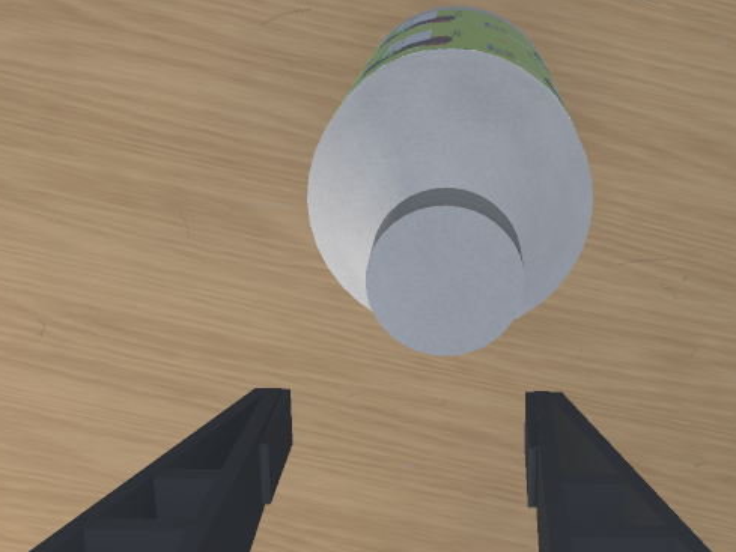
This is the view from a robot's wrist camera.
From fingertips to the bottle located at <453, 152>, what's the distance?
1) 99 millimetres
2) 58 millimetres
1
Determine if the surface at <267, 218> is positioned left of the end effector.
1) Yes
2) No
1
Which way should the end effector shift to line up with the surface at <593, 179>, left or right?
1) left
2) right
2
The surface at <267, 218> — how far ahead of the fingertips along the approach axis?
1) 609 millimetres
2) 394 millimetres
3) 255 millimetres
3
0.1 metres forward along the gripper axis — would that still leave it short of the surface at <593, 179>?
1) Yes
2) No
1
